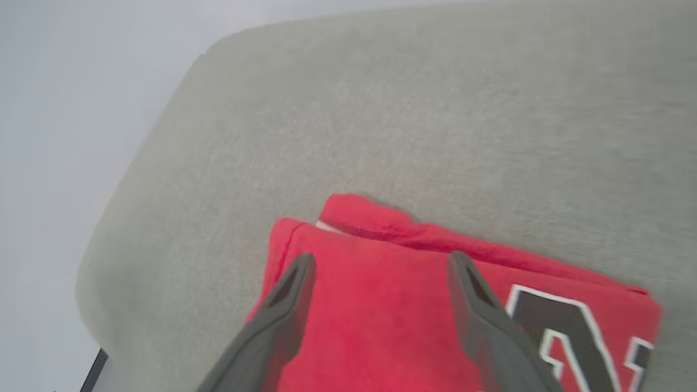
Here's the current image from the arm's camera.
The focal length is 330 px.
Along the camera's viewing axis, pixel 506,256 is 19 cm out.
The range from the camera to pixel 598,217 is 18 cm.
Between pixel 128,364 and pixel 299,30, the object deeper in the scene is pixel 299,30.
